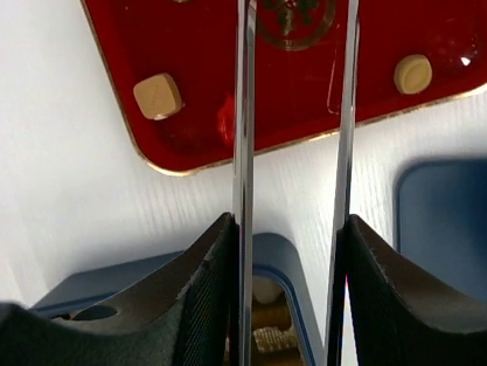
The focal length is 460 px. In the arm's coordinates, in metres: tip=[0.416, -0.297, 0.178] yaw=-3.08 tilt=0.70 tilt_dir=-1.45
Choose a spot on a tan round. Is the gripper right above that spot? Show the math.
Tan round: pixel (414, 75)
Spot straight below the gripper: (302, 156)
Error right in the image: about 0.067 m
Error up in the image: about 0.053 m
Image right, in the arm's axes = (cos(yaw), sin(yaw)) = (cos(-3.08), sin(-3.08)) = (-0.998, -0.062)
Image up, in the arm's axes = (-sin(yaw), cos(yaw)) = (0.062, -0.998)
Move = error right * image right + error up * image up = 0.067 * (-0.998, -0.062) + 0.053 * (0.062, -0.998) = (-0.064, -0.057) m
Target = tip + move = (0.416, -0.297) + (-0.064, -0.057) = (0.352, -0.354) m
Length of the move = sqrt((-0.064)^2 + (-0.057)^2) = 0.086 m
Lined up (within 0.02 m)? 0.086 >= 0.02, so no
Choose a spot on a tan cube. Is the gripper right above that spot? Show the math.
Tan cube: pixel (157, 94)
Spot straight below the gripper: (302, 156)
Error right in the image: about -0.091 m
Error up in the image: about 0.042 m
Image right, in the arm's axes = (cos(yaw), sin(yaw)) = (cos(-3.08), sin(-3.08)) = (-0.998, -0.062)
Image up, in the arm's axes = (-sin(yaw), cos(yaw)) = (0.062, -0.998)
Move = error right * image right + error up * image up = -0.091 * (-0.998, -0.062) + 0.042 * (0.062, -0.998) = (0.093, -0.036) m
Target = tip + move = (0.416, -0.297) + (0.093, -0.036) = (0.509, -0.333) m
Length of the move = sqrt(0.093^2 + (-0.036)^2) = 0.100 m
Lined up (within 0.02 m)? 0.100 >= 0.02, so no
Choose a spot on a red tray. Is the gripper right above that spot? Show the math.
Red tray: pixel (451, 18)
Spot straight below the gripper: (302, 156)
Error right in the image: about 0.092 m
Error up in the image: about 0.089 m
Image right, in the arm's axes = (cos(yaw), sin(yaw)) = (cos(-3.08), sin(-3.08)) = (-0.998, -0.062)
Image up, in the arm's axes = (-sin(yaw), cos(yaw)) = (0.062, -0.998)
Move = error right * image right + error up * image up = 0.092 * (-0.998, -0.062) + 0.089 * (0.062, -0.998) = (-0.086, -0.095) m
Target = tip + move = (0.416, -0.297) + (-0.086, -0.095) = (0.330, -0.392) m
Length of the move = sqrt((-0.086)^2 + (-0.095)^2) = 0.128 m
Lined up (within 0.02 m)? 0.128 >= 0.02, so no
